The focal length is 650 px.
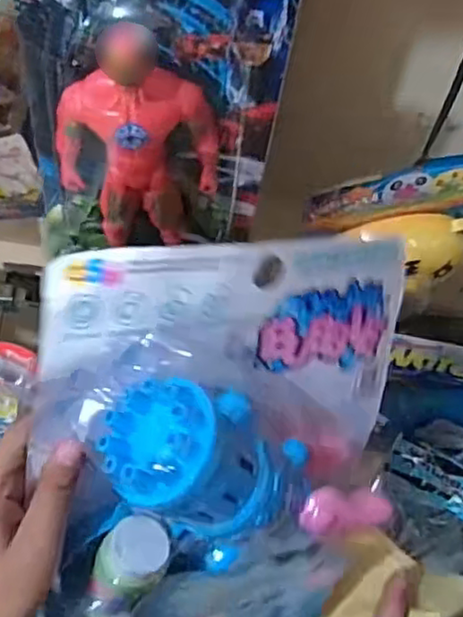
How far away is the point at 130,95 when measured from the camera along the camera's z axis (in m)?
0.34

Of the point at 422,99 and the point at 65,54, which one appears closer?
the point at 65,54

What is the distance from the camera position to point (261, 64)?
1.175 feet

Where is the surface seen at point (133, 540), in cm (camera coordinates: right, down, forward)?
(-5.5, 12.9, 36.0)

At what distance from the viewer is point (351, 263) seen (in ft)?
1.25

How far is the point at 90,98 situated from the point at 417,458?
581 mm

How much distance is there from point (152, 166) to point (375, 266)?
144mm

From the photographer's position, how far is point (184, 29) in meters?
0.34

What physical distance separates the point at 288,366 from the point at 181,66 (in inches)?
6.98

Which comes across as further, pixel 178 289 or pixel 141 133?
pixel 141 133

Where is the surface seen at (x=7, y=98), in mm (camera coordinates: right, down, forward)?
(-151, -141, 429)

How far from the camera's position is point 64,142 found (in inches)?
15.20

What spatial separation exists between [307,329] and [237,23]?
16.6cm

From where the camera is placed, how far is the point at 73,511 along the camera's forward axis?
35.7 centimetres

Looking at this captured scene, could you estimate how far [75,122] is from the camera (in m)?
0.37

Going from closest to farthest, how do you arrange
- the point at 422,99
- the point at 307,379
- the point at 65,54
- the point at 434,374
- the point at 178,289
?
1. the point at 178,289
2. the point at 65,54
3. the point at 307,379
4. the point at 422,99
5. the point at 434,374

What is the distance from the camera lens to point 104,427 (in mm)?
317

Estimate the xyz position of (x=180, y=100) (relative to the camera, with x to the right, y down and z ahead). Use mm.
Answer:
(-28, -111, 350)

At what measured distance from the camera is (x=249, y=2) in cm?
33.1

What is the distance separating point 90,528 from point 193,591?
0.07m

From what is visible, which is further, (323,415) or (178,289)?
(323,415)

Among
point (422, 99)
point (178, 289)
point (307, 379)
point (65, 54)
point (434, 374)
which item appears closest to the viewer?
point (178, 289)

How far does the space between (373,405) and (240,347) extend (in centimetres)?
12.1
